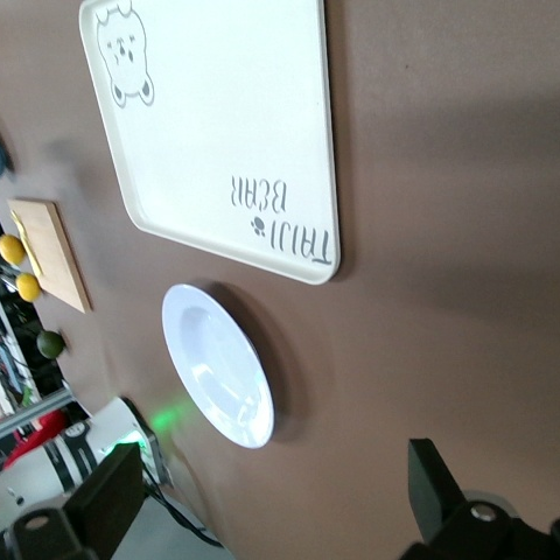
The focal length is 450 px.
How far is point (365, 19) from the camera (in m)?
0.283
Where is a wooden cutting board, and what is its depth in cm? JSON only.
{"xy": [37, 221], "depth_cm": 96.1}
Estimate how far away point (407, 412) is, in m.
0.387
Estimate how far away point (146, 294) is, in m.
0.716
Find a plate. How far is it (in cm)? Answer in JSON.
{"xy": [214, 356], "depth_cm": 59.5}
